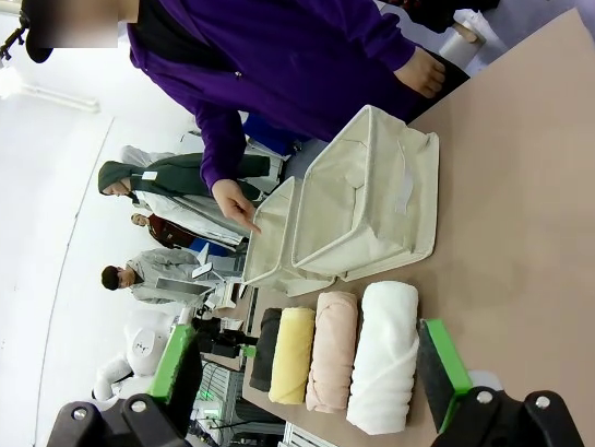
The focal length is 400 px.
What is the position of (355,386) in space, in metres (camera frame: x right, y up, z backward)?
(0.079, -0.227, -0.516)

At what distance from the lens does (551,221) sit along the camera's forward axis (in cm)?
37.8

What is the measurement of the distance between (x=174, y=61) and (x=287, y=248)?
0.456 metres

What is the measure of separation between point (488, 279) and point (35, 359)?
5663 millimetres

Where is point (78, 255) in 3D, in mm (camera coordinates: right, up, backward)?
(-3108, -434, -5008)

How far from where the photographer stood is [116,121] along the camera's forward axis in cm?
540.2

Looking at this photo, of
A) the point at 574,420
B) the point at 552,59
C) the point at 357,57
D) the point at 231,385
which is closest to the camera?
the point at 574,420

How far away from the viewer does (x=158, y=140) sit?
18.237 feet

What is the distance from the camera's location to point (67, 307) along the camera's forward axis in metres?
4.724

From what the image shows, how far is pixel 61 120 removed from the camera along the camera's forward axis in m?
5.032

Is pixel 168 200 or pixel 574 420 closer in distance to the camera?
pixel 574 420

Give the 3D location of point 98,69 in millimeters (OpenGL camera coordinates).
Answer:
(-2524, 1938, -4316)

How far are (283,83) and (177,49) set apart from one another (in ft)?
0.753

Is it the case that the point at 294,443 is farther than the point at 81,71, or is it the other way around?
the point at 81,71

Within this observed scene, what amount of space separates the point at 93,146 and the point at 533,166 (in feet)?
19.456

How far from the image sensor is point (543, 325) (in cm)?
35.1

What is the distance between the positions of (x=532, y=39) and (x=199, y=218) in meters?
1.954

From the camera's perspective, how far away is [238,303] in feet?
7.102

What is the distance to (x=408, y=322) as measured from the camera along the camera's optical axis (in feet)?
1.670

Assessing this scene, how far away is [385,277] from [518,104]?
0.352m

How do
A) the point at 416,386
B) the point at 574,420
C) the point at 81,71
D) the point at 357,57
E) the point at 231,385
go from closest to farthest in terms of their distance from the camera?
the point at 574,420 → the point at 416,386 → the point at 357,57 → the point at 231,385 → the point at 81,71

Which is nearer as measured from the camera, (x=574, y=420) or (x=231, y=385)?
(x=574, y=420)

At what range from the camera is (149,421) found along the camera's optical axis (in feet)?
0.283
